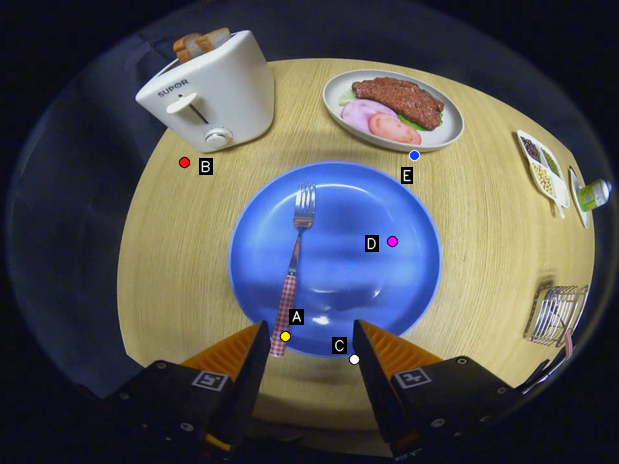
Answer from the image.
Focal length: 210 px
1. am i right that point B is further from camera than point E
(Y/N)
Y
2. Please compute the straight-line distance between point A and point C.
Roughly 9.1 cm
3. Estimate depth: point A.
Roughly 17.4 cm
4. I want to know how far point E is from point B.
Roughly 34.9 cm
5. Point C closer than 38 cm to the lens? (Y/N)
Y
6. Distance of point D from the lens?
Roughly 20.6 cm
